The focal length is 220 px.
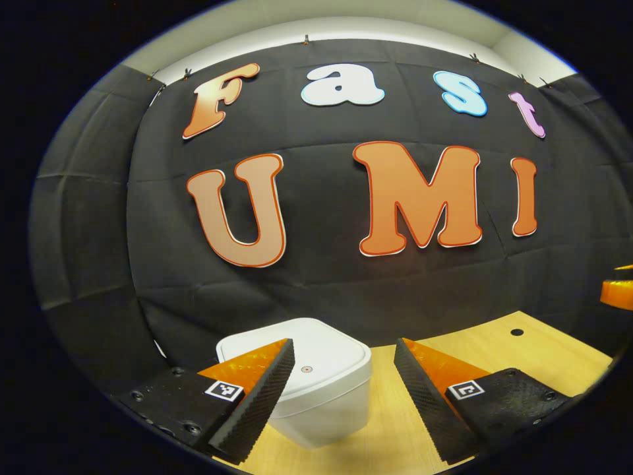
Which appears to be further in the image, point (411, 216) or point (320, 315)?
point (320, 315)

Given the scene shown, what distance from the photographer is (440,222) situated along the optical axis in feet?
1.53

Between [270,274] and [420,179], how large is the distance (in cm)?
46.9

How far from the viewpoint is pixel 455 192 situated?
0.44 metres

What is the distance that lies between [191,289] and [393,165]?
0.70m

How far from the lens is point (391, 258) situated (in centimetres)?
50.2

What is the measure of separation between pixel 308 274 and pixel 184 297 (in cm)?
42.6

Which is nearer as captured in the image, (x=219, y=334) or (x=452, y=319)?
(x=452, y=319)

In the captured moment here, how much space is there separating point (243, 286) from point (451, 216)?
61.0cm

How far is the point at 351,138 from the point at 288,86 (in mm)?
283

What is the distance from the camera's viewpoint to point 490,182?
430mm

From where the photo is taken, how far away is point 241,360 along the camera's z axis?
104 millimetres

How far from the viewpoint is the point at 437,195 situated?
450mm

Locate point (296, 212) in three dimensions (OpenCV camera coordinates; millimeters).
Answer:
(-49, -69, 499)

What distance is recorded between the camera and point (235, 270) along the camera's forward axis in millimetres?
566

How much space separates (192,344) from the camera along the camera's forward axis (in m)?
0.58

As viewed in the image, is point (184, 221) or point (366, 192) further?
point (184, 221)

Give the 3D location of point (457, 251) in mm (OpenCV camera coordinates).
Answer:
(383, 41, 481)

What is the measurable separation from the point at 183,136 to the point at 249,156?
294 mm

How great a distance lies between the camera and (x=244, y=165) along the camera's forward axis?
465 millimetres

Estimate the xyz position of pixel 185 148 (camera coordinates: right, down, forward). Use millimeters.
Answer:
(-422, -315, 513)
